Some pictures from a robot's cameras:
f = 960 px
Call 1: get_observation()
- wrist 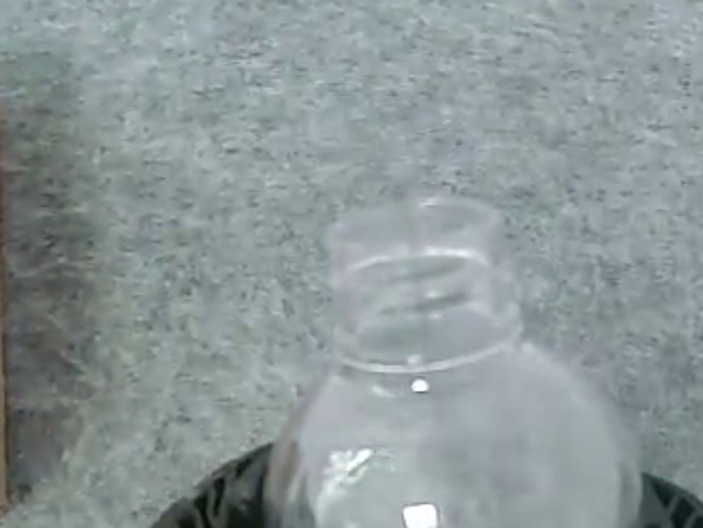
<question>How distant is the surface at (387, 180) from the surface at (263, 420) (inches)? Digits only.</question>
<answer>3.6</answer>
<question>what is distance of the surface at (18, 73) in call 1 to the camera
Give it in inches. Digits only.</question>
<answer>14.4</answer>
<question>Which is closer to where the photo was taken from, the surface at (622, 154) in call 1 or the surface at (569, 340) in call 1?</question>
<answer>surface at (569, 340) in call 1</answer>
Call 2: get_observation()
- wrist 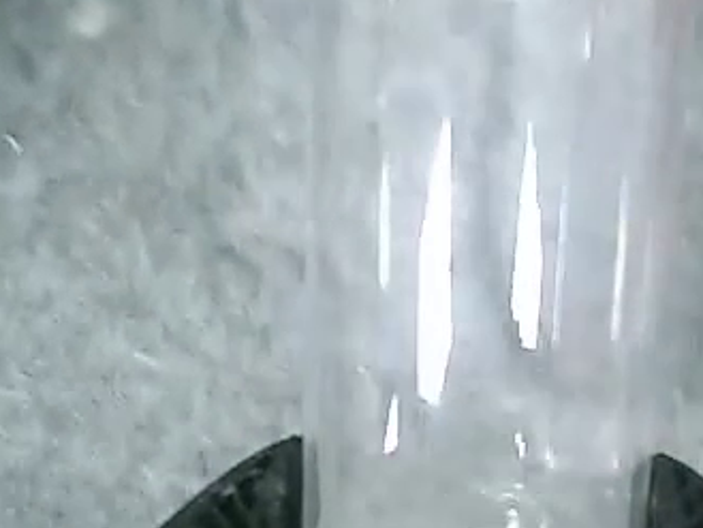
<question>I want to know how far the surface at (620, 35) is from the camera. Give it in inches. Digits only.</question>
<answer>5.9</answer>
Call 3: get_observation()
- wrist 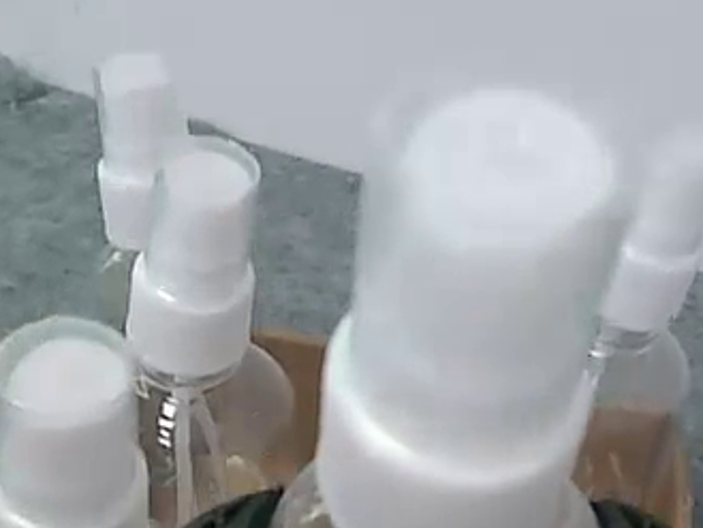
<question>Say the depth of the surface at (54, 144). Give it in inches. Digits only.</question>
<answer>20.8</answer>
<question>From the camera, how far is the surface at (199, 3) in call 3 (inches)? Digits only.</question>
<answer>20.3</answer>
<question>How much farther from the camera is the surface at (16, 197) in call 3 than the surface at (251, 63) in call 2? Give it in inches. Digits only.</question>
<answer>12.7</answer>
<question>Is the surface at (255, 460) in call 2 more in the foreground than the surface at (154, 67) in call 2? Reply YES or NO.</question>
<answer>YES</answer>
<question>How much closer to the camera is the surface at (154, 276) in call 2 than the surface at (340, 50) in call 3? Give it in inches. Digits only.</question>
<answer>12.1</answer>
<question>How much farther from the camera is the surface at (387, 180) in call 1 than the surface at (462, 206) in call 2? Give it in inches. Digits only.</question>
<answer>6.3</answer>
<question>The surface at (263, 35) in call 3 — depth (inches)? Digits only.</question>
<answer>20.1</answer>
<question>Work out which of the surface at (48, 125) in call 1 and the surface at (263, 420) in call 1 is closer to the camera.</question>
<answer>surface at (263, 420) in call 1</answer>
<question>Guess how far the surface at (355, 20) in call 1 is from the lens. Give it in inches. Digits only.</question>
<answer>14.4</answer>
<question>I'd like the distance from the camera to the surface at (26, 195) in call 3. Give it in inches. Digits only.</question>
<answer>19.5</answer>
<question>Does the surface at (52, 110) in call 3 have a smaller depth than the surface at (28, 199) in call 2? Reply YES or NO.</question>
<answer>NO</answer>
